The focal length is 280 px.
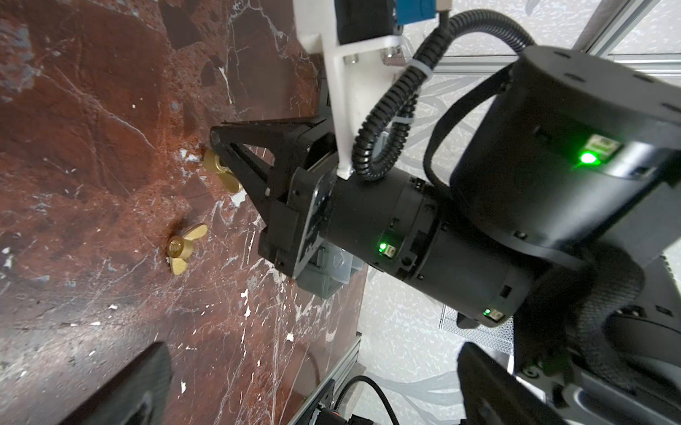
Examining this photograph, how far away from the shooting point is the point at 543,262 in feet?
0.466

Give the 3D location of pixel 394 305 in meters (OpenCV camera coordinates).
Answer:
(0.145, 0.238, 0.816)

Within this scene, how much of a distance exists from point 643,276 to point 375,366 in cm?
81.4

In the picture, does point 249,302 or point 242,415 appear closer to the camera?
point 249,302

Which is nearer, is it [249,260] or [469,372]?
[469,372]

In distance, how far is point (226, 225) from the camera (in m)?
0.245

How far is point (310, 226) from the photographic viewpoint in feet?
0.487

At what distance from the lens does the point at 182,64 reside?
17.6 centimetres

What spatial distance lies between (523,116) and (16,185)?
0.210 metres

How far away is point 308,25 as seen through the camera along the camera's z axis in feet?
0.401

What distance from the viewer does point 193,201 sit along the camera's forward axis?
0.676 ft

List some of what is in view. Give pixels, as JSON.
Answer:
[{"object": "brass wing nut", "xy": [227, 177]}]

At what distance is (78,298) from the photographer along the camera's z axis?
148 millimetres

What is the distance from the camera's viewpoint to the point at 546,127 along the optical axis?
9.8 centimetres

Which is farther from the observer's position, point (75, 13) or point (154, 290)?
point (154, 290)

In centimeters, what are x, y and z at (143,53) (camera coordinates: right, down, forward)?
(-11.6, -8.7, 15.2)

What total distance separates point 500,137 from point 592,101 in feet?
0.090

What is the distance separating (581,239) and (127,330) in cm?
25.0
